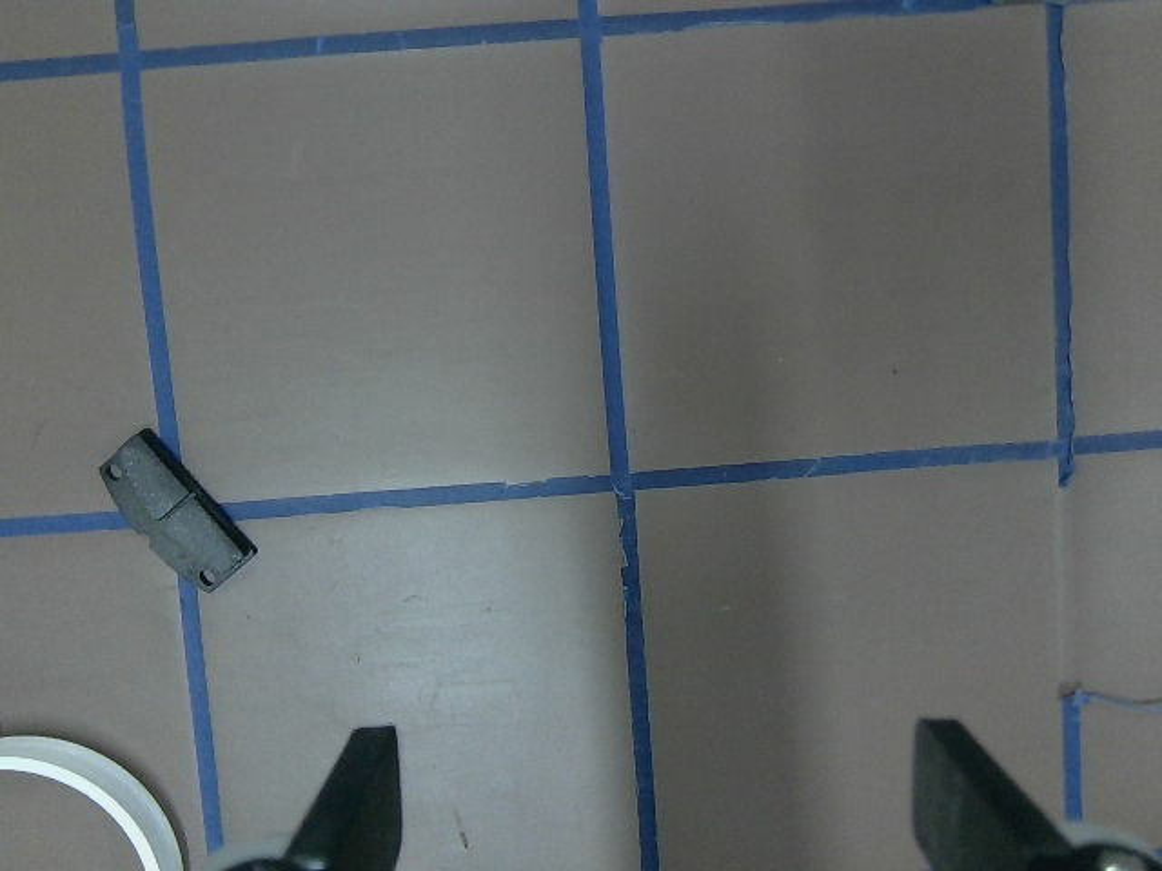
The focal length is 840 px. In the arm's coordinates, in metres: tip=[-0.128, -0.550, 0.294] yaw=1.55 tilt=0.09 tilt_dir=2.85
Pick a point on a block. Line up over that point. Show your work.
Block: pixel (177, 510)
Going straight down, the gripper lands at: (600, 529)
Offset right in the image ≈ -0.222 m
Offset up in the image ≈ 0.017 m
Image right, in the arm's axes = (cos(yaw), sin(yaw)) = (cos(1.55), sin(1.55)) = (0.021, 1.000)
Image up, in the arm's axes = (-sin(yaw), cos(yaw)) = (-1.000, 0.021)
Move = offset right · image right + offset up · image up = -0.222 · (0.021, 1.000) + 0.017 · (-1.000, 0.021) = (-0.022, -0.222) m
Target = tip + move = (-0.128, -0.550) + (-0.022, -0.222) = (-0.150, -0.772) m
Distance to move = √((-0.022)² + (-0.222)²) = 0.223 m
Lined up before moving (within 0.02 m)? 0.223 ≥ 0.02, so no
